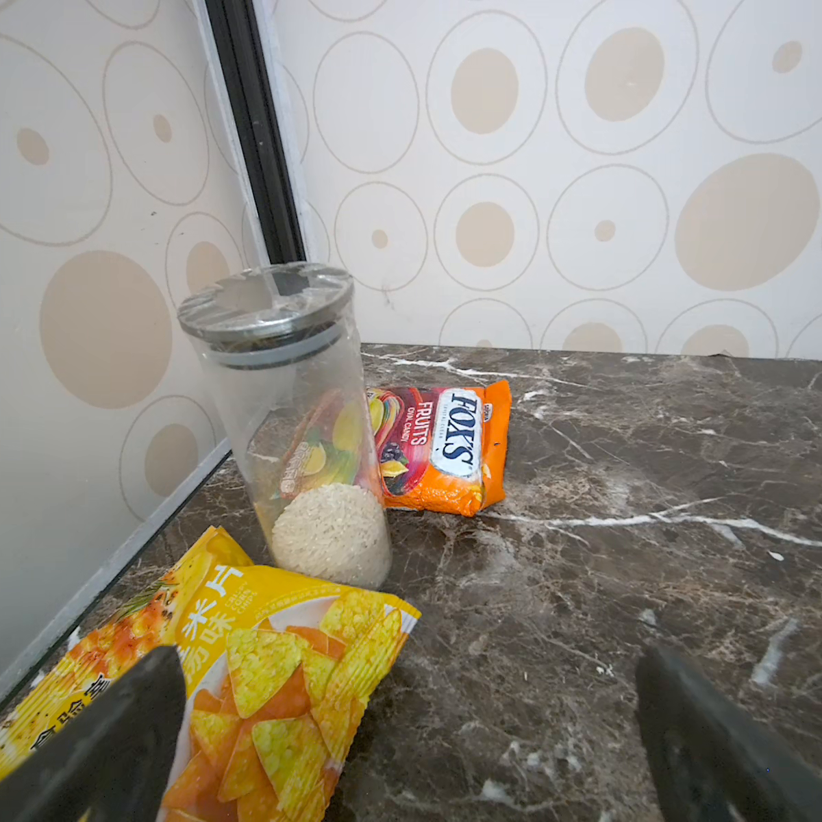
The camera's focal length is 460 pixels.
offset from gripper axis to the jar near [273, 329] (cm): left by 4.8 / up by 3.9
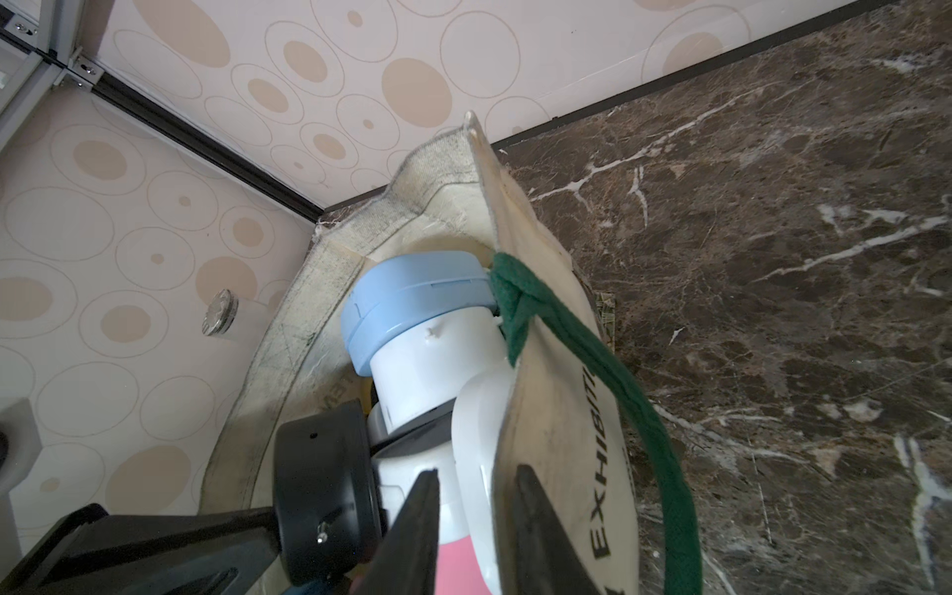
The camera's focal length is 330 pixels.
offset from gripper axis to the canvas bag near [451, 203] (cm): left by 1.4 / up by 4.6
